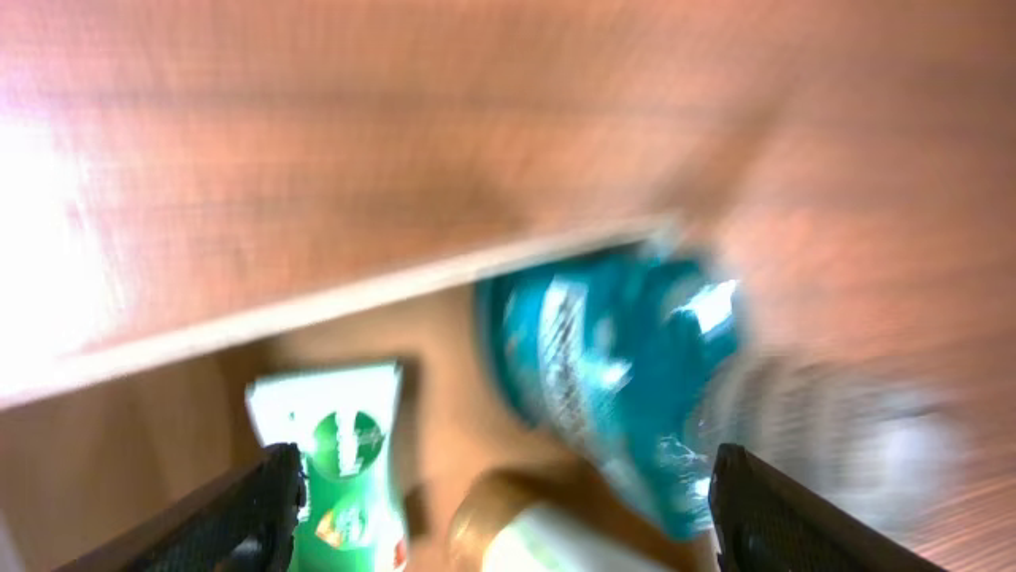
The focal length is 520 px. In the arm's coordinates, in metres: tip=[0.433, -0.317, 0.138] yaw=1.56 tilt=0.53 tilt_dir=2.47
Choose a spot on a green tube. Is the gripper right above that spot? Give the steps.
Green tube: at (343, 453)
Spot straight below the gripper: (399, 346)
Error right in the image: about -0.025 m
Error up in the image: about -0.034 m
Image right, in the arm's axes = (cos(yaw), sin(yaw)) = (cos(1.56), sin(1.56)) = (0.011, 1.000)
Image up, in the arm's axes = (-sin(yaw), cos(yaw)) = (-1.000, 0.011)
Move = error right * image right + error up * image up = -0.025 * (0.011, 1.000) + (-0.034) * (-1.000, 0.011) = (0.034, -0.025) m
Target = tip + move = (0.433, -0.317) + (0.034, -0.025) = (0.467, -0.342) m
Distance to move = sqrt(0.034^2 + (-0.025)^2) = 0.042 m
Lined up (within 0.02 m)? 0.042 >= 0.02, so no
